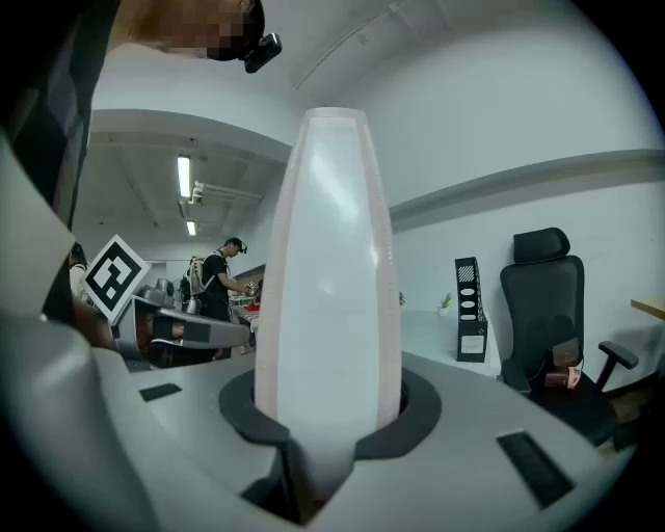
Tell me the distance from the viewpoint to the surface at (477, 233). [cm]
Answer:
74.2 cm
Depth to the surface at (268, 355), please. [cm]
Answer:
5.5 cm
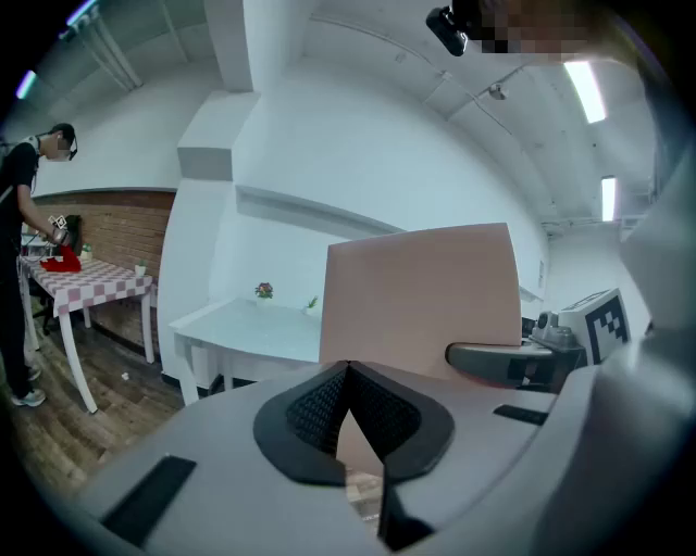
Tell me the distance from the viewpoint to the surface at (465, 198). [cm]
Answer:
138.9 cm
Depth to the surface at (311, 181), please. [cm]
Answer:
97.6 cm
